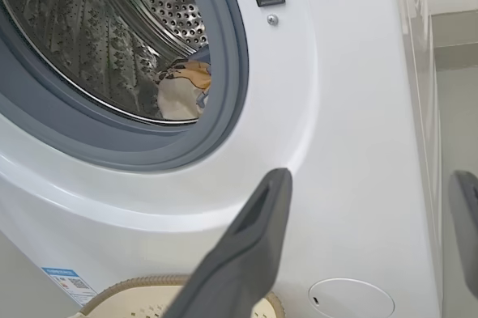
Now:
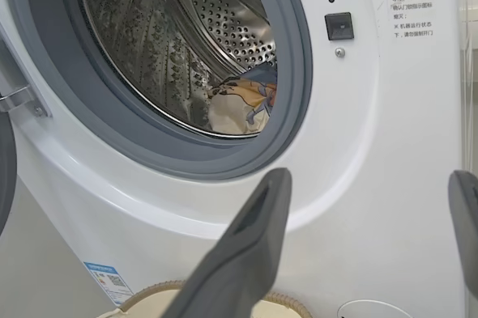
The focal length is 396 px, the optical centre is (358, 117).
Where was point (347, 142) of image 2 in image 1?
[295, 118]
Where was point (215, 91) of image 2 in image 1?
[162, 75]
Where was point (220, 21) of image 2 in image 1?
[163, 0]
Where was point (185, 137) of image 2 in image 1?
[127, 127]
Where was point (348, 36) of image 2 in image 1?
[279, 0]
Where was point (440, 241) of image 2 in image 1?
[401, 212]
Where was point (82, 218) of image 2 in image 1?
[30, 223]
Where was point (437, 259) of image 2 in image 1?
[401, 230]
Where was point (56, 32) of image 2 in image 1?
out of view
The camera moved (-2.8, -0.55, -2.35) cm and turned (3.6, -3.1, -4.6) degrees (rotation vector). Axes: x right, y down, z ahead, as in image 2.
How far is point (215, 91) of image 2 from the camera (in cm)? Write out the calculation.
In image 1: (162, 75)
Lens distortion: small
With the camera's turn undone = (162, 75) rotated by (-3.6, 3.1, 4.6) degrees = (192, 86)
Parallax in x = 192 − 215 = -23 px
Pixels from centre = 192 − 358 = -166 px
Depth = (focal length × move right − pixels from centre × move ahead) / parallax = (396 × (-2.8) − (-166) × (-2.35)) / (-23) = (-1108.8 − 390.1) / (-23) = -1498.9 / (-23) = 65.2 cm
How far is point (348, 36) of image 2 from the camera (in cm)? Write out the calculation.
In image 1: (279, 0)
Lens distortion: small
With the camera's turn undone = (279, 0) rotated by (-3.6, 3.1, 4.6) degrees = (311, 23)
Parallax in x = 311 − 348 = -37 px
Pixels from centre = 311 − 358 = -47 px
Depth = (focal length × move right − pixels from centre × move ahead) / parallax = (396 × (-2.8) − (-47) × (-2.35)) / (-37) = (-1108.8 − 110.45) / (-37) = -1219.25 / (-37) = 33.0 cm
